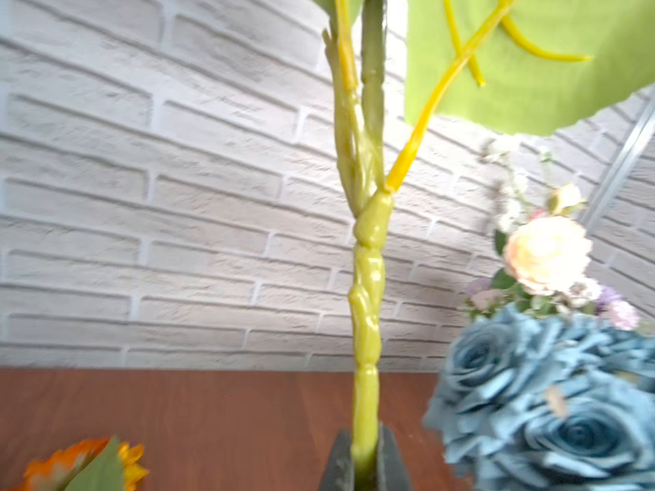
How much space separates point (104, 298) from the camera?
528 mm

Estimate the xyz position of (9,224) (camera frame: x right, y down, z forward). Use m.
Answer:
(-0.400, -0.024, 0.461)

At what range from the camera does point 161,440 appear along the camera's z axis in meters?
0.457

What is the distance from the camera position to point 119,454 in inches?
14.38

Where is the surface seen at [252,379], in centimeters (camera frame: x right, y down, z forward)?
(-13.2, 22.9, 59.4)

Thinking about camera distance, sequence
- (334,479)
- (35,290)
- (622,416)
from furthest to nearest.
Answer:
(35,290) > (622,416) > (334,479)

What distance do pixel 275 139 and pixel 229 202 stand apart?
115 millimetres

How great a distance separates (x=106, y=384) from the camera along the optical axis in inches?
19.98

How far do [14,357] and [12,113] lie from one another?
0.328 m

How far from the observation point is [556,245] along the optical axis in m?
0.313

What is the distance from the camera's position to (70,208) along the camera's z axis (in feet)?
1.544

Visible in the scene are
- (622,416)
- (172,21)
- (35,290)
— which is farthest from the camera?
(35,290)

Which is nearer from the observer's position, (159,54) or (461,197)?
(159,54)

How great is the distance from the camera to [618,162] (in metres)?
0.681

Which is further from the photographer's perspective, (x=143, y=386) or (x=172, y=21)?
(x=143, y=386)

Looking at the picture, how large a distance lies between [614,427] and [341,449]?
15.5cm

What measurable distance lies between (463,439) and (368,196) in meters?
0.157

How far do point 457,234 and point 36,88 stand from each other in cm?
67.7

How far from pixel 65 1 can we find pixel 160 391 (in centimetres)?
47.5

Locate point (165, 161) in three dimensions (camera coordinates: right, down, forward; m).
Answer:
(-0.218, -0.107, 0.475)

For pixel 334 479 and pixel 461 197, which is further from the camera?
pixel 461 197

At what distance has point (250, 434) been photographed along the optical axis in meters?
0.496

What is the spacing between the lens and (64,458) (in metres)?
0.350
